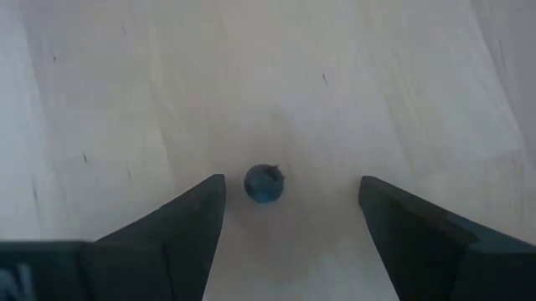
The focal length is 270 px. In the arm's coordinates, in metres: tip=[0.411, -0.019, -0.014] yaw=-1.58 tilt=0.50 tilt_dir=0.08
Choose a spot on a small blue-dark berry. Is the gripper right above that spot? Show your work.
Small blue-dark berry: at (264, 183)
Spot straight below the gripper: (293, 193)
Gap right in the picture ≈ -0.011 m
Gap up in the picture ≈ 0.004 m
Picture right, in the arm's axes = (cos(yaw), sin(yaw)) = (cos(-1.58), sin(-1.58)) = (-0.009, -1.000)
Picture up, in the arm's axes = (-sin(yaw), cos(yaw)) = (1.000, -0.009)
Move = gap right × picture right + gap up × picture up = -0.011 × (-0.009, -1.000) + 0.004 × (1.000, -0.009) = (0.004, 0.011) m
Goal = tip + move = (0.411, -0.019) + (0.004, 0.011) = (0.415, -0.008) m
Distance to move = √(0.004² + 0.011²) = 0.012 m
Lined up (within 0.02 m)? 0.012 < 0.02, so yes
